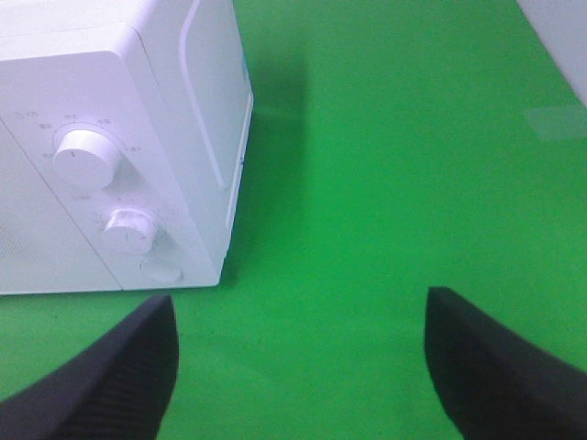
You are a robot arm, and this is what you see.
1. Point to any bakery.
No bakery in this image.
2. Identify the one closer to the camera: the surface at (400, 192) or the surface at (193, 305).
surface at (193, 305)
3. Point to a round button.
(163, 269)
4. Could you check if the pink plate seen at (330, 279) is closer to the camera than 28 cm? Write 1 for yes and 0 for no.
Not in this picture.
